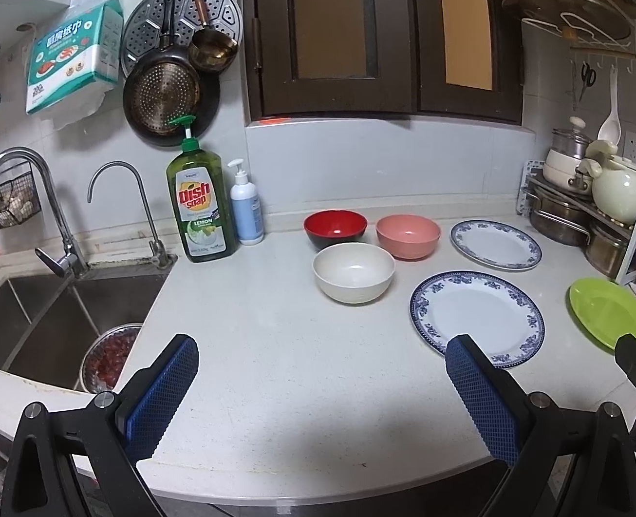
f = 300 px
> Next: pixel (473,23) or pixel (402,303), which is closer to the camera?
pixel (402,303)
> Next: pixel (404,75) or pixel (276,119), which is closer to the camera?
pixel (404,75)
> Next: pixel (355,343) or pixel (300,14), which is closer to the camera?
pixel (355,343)
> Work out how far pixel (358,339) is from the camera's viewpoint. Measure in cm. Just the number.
37.5
